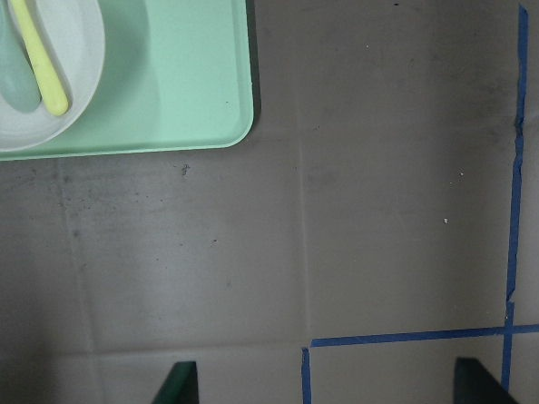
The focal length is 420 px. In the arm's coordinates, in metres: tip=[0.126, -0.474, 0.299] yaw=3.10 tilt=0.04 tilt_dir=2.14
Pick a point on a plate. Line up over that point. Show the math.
Plate: at (69, 24)
Spot straight below the gripper: (298, 234)
Offset right in the picture ~ -0.218 m
Offset up in the picture ~ 0.213 m
Picture right, in the arm's axes = (cos(yaw), sin(yaw)) = (cos(3.10), sin(3.10)) = (-0.999, 0.042)
Picture up, in the arm's axes = (-sin(yaw), cos(yaw)) = (-0.042, -0.999)
Move = offset right * picture right + offset up * picture up = -0.218 * (-0.999, 0.042) + 0.213 * (-0.042, -0.999) = (0.209, -0.222) m
Target = tip + move = (0.126, -0.474) + (0.209, -0.222) = (0.335, -0.696) m
Length of the move = sqrt(0.209**2 + (-0.222)**2) = 0.305 m
Lined up already (within 0.02 m)? 0.305 >= 0.02, so no
